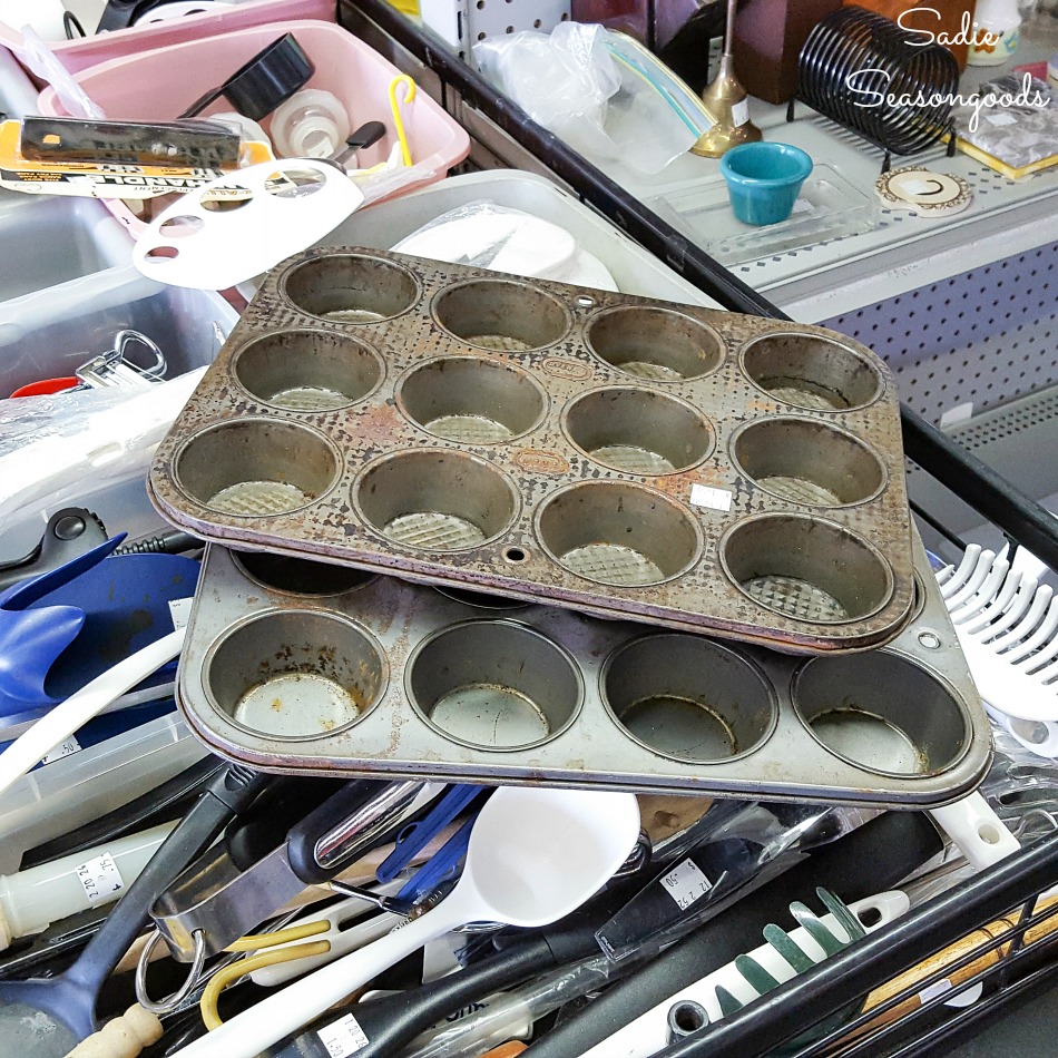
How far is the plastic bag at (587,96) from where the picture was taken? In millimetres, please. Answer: about 1188 millimetres
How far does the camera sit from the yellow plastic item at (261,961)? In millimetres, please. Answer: about 726 millimetres
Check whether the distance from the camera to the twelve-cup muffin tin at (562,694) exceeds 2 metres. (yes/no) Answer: no
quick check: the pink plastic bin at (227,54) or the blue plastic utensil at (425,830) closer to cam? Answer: the blue plastic utensil
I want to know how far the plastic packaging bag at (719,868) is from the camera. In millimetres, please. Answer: about 754 millimetres
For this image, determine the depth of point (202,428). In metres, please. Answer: about 0.759 metres
